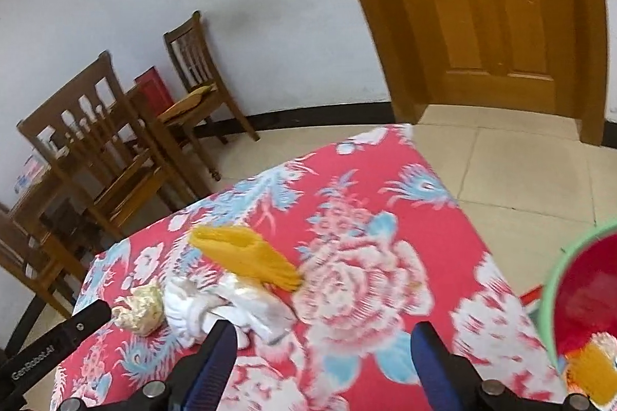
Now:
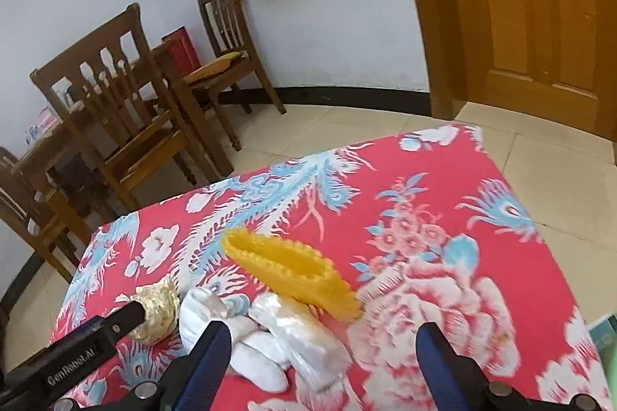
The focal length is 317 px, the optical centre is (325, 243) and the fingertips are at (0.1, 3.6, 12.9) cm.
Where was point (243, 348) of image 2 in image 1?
[212, 316]
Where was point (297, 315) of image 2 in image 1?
[251, 286]
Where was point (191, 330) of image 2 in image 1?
[172, 307]
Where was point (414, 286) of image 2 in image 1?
[343, 256]
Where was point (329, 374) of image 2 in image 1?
[278, 329]
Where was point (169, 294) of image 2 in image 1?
[158, 292]
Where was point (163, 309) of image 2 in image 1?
[153, 304]
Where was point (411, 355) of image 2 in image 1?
[341, 307]
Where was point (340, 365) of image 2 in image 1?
[286, 322]
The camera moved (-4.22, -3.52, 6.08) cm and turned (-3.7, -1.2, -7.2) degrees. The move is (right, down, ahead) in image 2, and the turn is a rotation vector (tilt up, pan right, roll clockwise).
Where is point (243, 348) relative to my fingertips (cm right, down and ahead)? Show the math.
Same point in image 1: (212, 316)
Lens distortion: small
With the camera's turn undone = (212, 316) rotated by (3.7, 1.2, 7.2) degrees = (214, 280)
Disparity in y = 280 - 348 = -68 px
Pixels from centre = 280 - 243 = 37 px
Depth = (focal length * move down - pixels from centre * move ahead) / disparity = (317 * (-3.52) - 37 * 6.08) / (-68) = (-1115.84 - 224.96) / (-68) = -1340.8 / (-68) = 19.7 cm
Right of the camera: about -5.4 cm
Down from the camera: about 6.9 cm
Offset = (right, down, depth) - fingertips = (-5.4, 6.9, 19.7) - (0.1, 3.6, 12.9) = (-5.5, 3.3, 6.8) cm
Between the fingers? no
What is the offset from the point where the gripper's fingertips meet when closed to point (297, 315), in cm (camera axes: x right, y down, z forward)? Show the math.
Same point in image 1: (251, 286)
Lens distortion: small
With the camera's turn undone = (251, 286) rotated by (3.7, 1.2, 7.2) degrees = (255, 256)
Disparity in y = 256 - 315 = -59 px
Pixels from centre = 256 - 243 = 13 px
Depth = (focal length * move down - pixels from centre * move ahead) / disparity = (317 * (-3.52) - 13 * 6.08) / (-59) = (-1115.84 - 79.04) / (-59) = -1194.88 / (-59) = 20.3 cm
Right of the camera = (x - centre x) * depth / focal length = (297 - 325) * 20.3 / 317 = -1.8 cm
Down from the camera = (y - centre y) * depth / focal length = (315 - 243) * 20.3 / 317 = 4.6 cm
Offset = (right, down, depth) - fingertips = (-1.8, 4.6, 20.3) - (0.1, 3.6, 12.9) = (-1.9, 1.0, 7.4) cm
Between the fingers? no
